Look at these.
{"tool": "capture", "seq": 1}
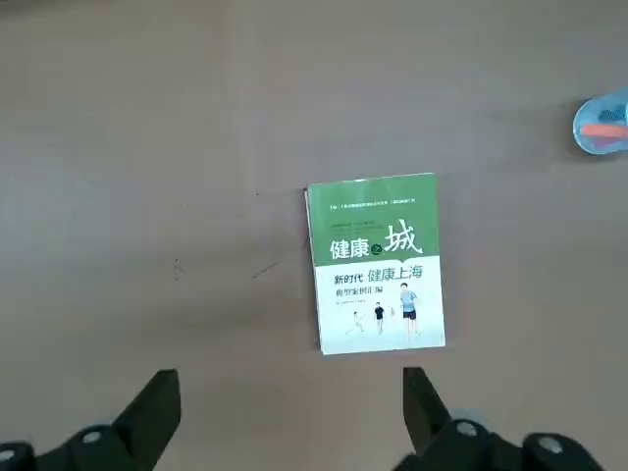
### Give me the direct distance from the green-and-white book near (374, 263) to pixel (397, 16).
Around 0.35 metres.

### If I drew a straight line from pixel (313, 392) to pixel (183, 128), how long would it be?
About 0.44 metres.

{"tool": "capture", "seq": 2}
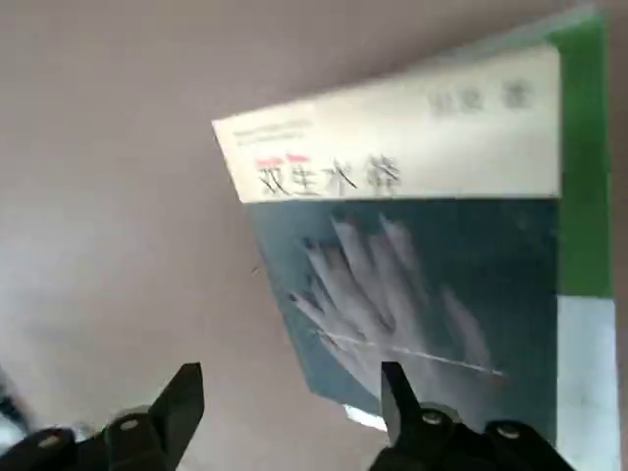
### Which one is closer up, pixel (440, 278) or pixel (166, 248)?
The nearer one is pixel (440, 278).

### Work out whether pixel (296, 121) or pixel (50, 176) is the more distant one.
It's pixel (50, 176).

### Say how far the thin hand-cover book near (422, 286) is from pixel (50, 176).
roughly 0.50 metres

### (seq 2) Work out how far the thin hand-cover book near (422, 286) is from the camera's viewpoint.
About 0.19 metres.

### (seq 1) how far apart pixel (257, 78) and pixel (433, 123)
Around 0.26 metres, point to point.

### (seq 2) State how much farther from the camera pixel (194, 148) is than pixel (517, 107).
It's 0.19 metres deeper.

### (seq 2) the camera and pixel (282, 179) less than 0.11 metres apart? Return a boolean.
False

